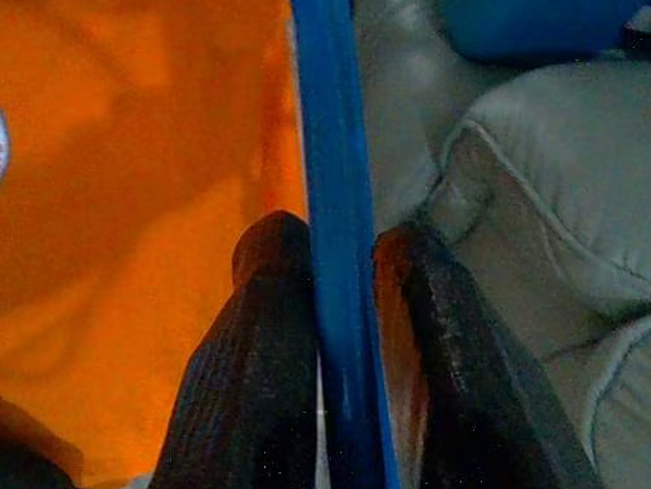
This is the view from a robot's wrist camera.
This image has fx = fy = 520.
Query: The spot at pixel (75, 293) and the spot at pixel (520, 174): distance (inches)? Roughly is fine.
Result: approximately 11 inches
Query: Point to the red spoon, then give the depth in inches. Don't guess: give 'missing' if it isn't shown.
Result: missing
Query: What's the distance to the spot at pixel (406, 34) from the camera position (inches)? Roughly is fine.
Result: approximately 22 inches
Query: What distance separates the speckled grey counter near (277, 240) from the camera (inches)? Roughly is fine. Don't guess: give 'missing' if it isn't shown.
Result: missing
